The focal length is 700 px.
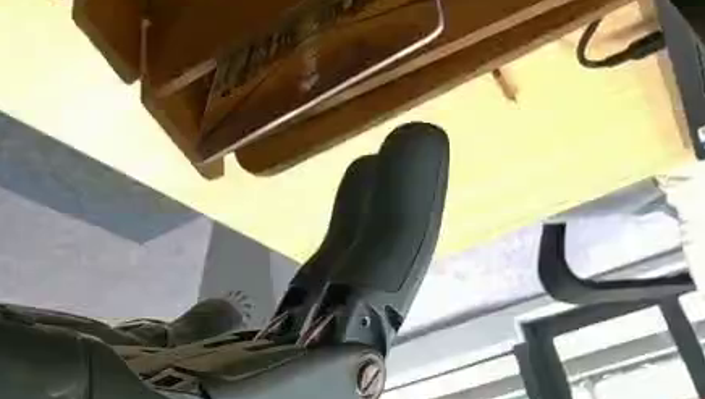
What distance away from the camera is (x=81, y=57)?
0.319 metres

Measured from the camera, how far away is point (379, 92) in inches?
6.61

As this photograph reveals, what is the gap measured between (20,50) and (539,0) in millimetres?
249

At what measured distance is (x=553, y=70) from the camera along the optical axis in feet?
1.347

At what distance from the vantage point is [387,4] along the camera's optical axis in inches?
5.30

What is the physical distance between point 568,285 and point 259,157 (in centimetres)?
92.5

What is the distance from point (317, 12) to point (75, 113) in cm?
24.6

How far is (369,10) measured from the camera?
13.7 centimetres

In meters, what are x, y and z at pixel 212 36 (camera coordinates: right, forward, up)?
(-0.034, 0.165, 0.039)

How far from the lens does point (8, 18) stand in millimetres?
289

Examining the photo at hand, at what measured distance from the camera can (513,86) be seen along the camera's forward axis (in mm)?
418

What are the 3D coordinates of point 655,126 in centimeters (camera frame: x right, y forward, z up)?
(21.1, 50.1, 5.2)

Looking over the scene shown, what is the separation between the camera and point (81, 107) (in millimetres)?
350

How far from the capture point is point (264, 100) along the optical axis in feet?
0.456

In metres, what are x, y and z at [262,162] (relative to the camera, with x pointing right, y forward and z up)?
(-0.023, 0.180, 0.010)
